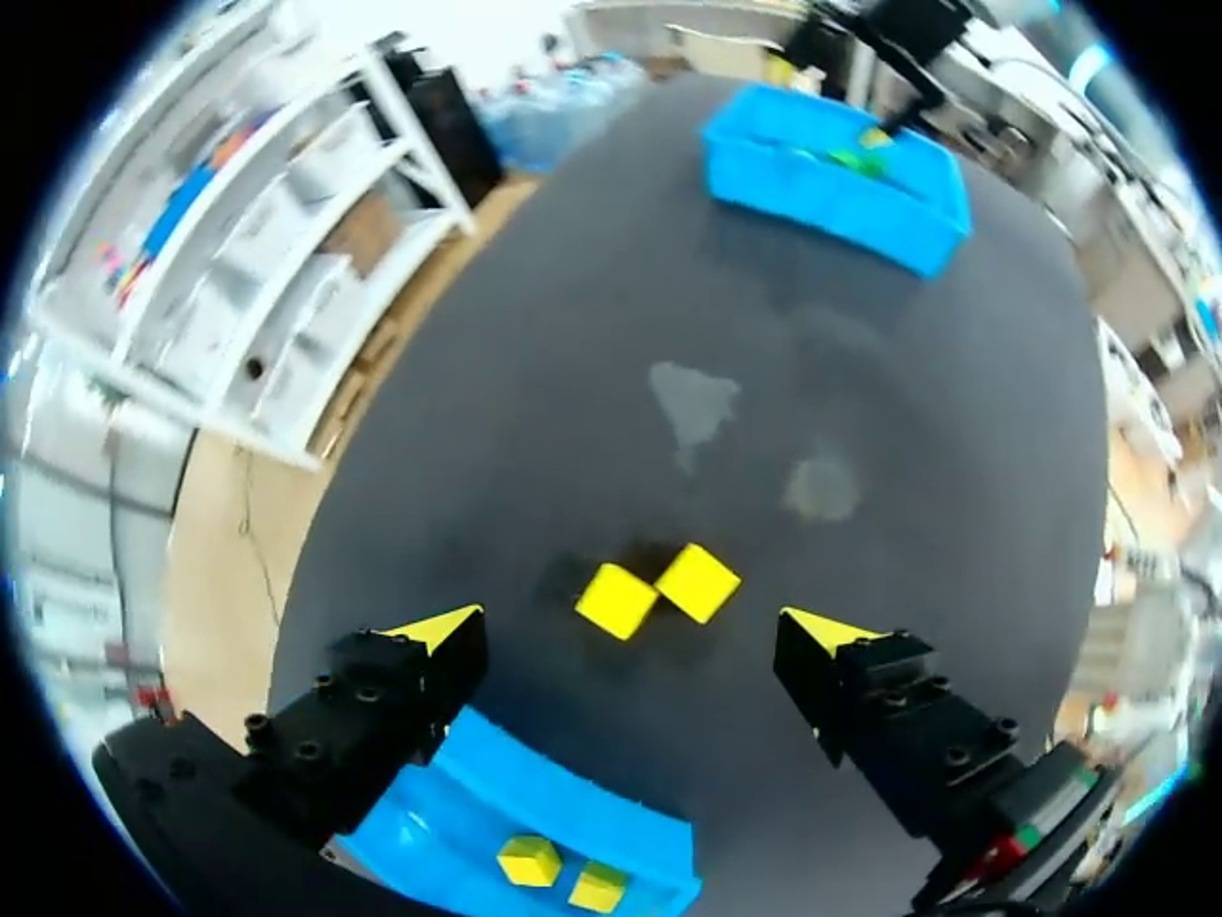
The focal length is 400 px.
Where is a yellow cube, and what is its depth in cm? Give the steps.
Position in the image: (697, 581)
Opposite edges: (678, 607), (717, 560)
Span in pixels = √((717 - 678)² + (607 - 560)²) = 61 px
Physical span ≈ 3.2 cm
Distance = focal length · physical span / span in pixels = 400 · 3.2 / 61 = 21.0 cm
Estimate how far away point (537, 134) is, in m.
1.18
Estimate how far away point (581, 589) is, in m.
0.24
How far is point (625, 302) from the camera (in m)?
0.29
